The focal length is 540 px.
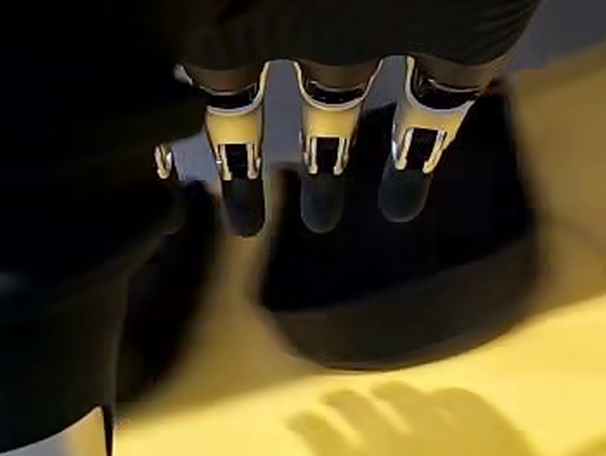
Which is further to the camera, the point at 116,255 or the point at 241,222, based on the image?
the point at 241,222

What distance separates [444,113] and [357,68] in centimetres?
2.5

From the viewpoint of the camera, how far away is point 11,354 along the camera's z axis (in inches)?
2.32

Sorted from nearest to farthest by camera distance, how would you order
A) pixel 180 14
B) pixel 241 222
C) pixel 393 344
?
pixel 180 14
pixel 241 222
pixel 393 344

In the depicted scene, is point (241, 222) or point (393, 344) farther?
point (393, 344)

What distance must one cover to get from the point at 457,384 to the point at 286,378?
0.092 meters

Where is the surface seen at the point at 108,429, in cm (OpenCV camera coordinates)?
(-2.8, 2.9, 7.6)

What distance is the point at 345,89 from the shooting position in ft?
0.505

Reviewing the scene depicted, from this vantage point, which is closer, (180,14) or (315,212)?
(180,14)

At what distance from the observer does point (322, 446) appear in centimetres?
23.6

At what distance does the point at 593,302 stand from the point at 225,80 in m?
0.200

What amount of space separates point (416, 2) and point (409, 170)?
88mm

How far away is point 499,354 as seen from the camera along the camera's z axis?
24.6 cm

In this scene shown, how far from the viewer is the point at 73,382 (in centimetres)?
6.5

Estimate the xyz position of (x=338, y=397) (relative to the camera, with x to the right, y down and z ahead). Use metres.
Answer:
(0.017, 0.083, 0.259)

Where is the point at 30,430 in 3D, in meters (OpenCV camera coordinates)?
(-0.033, 0.025, 0.064)

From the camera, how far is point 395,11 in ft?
0.283

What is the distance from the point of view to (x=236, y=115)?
0.159 metres

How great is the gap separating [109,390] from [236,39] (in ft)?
0.178

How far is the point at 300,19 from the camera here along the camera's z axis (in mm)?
85

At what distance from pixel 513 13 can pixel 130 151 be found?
0.214ft

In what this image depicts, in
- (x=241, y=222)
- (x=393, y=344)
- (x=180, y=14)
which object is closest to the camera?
(x=180, y=14)

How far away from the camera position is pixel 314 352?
278mm
